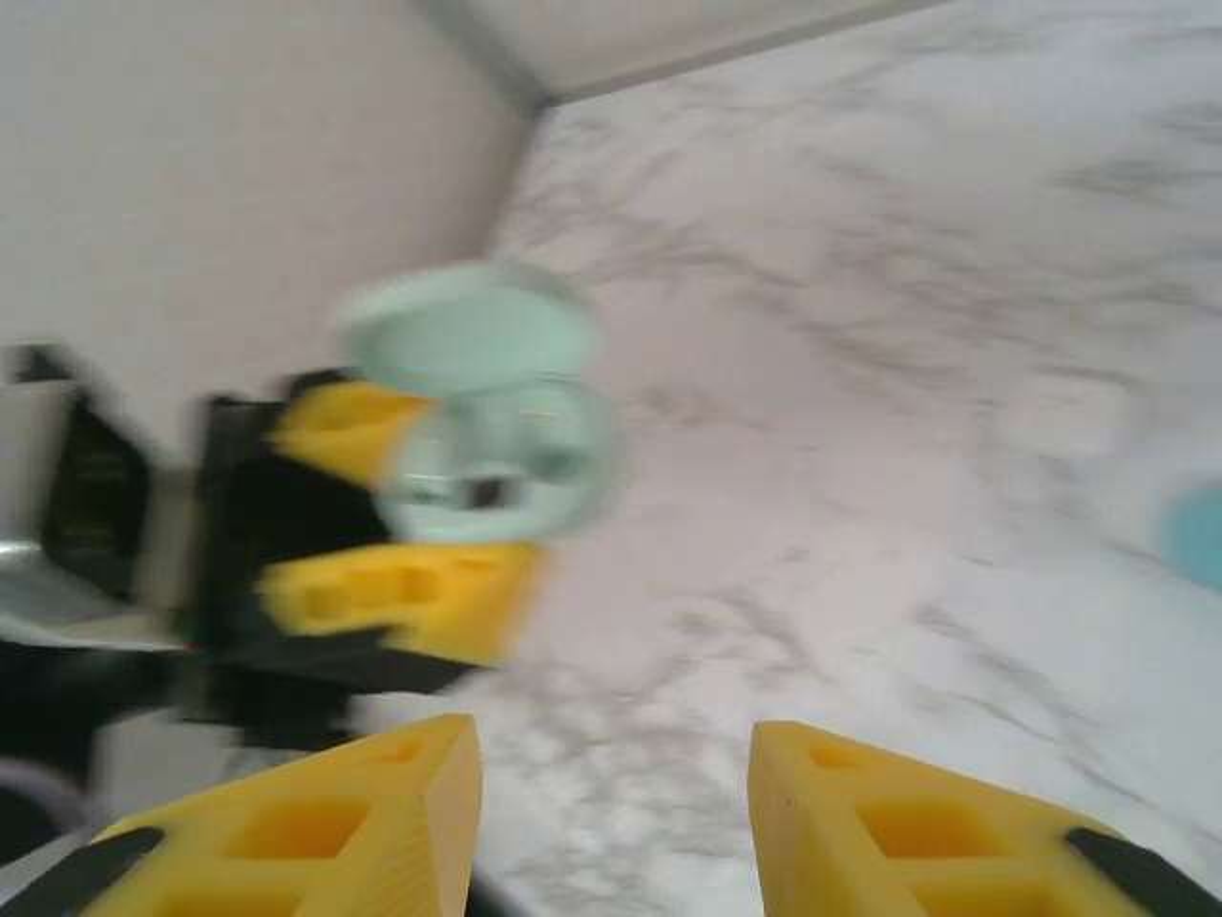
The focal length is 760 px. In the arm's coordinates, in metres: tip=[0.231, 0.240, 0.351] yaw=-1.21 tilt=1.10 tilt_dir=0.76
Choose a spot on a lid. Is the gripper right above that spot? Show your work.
Lid: pixel (472, 325)
Going straight down, the gripper lands at: (1087, 848)
Offset right in the picture ≈ -0.051 m
Offset up in the picture ≈ 0.100 m
Picture right, in the arm's axes = (cos(yaw), sin(yaw)) = (cos(-1.21), sin(-1.21)) = (0.353, -0.936)
Picture up, in the arm's axes = (-sin(yaw), cos(yaw)) = (0.936, 0.353)
Move = offset right * picture right + offset up * picture up = -0.051 * (0.353, -0.936) + 0.100 * (0.936, 0.353) = (0.076, 0.083) m
New position = tip + move = (0.231, 0.240) + (0.076, 0.083) = (0.307, 0.323) m
Distance to move = sqrt(0.076^2 + 0.083^2) = 0.113 m
Lined up (within 0.02 m)? 0.113 >= 0.02, so no
